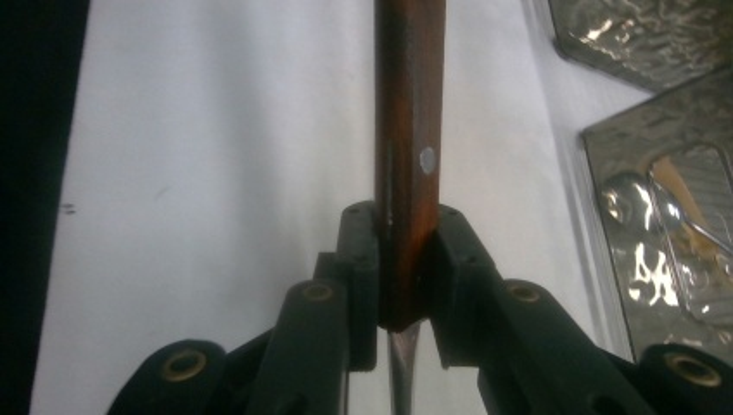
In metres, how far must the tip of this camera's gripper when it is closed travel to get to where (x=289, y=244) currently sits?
0.04

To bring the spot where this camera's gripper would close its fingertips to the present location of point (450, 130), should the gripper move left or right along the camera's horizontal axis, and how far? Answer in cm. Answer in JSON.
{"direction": "right", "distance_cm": 3.0}

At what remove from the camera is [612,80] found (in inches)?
10.70

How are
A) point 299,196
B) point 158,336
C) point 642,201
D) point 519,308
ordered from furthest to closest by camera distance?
point 642,201, point 299,196, point 158,336, point 519,308

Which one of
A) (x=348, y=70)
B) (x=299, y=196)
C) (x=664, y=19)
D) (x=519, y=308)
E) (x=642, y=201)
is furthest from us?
(x=664, y=19)

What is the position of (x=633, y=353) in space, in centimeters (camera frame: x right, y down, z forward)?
(13.9, 7.6, 19.4)

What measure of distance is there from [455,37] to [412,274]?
0.16 metres

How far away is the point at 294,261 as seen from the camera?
0.12 m

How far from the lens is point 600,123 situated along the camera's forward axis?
0.22 metres

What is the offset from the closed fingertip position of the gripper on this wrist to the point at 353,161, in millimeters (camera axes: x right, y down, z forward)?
(-14, -24, 32)

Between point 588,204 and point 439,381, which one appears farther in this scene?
point 588,204

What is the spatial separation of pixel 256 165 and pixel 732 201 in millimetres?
202

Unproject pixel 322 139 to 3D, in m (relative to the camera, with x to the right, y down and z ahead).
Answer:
(-0.016, -0.026, 0.140)

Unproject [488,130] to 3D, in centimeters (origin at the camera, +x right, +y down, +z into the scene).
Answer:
(6.2, -3.9, 18.9)

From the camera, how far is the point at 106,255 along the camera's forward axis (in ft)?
0.32

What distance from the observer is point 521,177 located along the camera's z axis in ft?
0.63

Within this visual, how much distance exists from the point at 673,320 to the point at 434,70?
193mm

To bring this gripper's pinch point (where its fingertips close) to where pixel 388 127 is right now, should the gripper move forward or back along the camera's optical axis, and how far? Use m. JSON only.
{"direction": "back", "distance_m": 0.041}

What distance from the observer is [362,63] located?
15.9 centimetres

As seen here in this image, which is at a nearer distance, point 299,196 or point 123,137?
point 123,137

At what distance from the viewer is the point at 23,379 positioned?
8.6cm

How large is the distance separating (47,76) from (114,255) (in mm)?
53

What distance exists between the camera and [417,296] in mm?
79

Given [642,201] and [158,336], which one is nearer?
[158,336]

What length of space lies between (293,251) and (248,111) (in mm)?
50

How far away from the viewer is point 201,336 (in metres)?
0.10

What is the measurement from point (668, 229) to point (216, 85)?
0.704 feet
